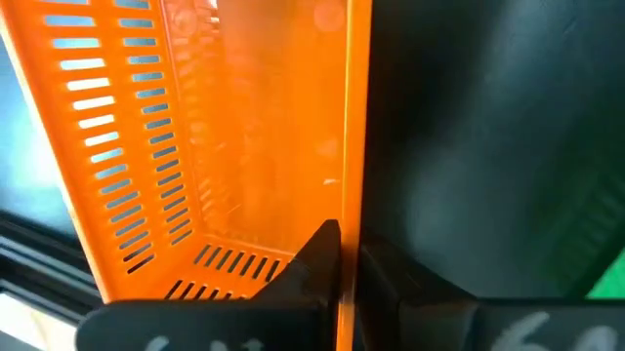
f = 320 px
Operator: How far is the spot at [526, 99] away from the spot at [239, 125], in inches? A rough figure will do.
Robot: About 5 inches
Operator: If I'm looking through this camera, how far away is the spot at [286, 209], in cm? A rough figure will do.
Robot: About 17 centimetres
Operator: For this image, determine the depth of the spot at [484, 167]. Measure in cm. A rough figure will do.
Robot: About 14 centimetres
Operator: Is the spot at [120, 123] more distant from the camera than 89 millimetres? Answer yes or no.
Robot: Yes
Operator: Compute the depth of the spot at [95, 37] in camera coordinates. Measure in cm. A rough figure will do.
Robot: About 12 centimetres
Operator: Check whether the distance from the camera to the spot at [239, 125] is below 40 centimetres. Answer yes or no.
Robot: Yes
